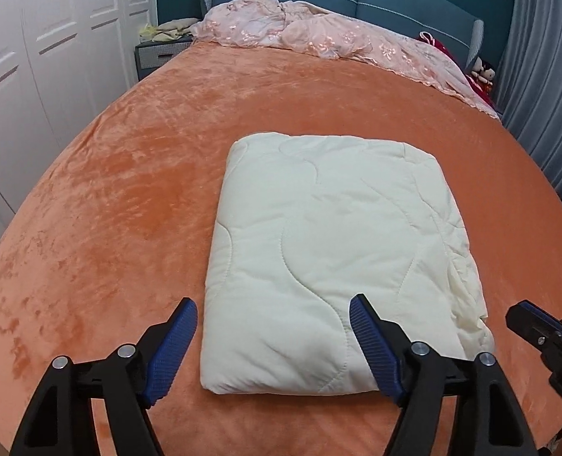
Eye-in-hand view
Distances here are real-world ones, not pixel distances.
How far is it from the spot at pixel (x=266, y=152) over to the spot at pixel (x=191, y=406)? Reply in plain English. My estimate is 27.0 centimetres.
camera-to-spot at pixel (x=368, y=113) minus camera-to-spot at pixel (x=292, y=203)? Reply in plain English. Something like 37.2 centimetres.
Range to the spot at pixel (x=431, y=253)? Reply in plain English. 18.6 centimetres.
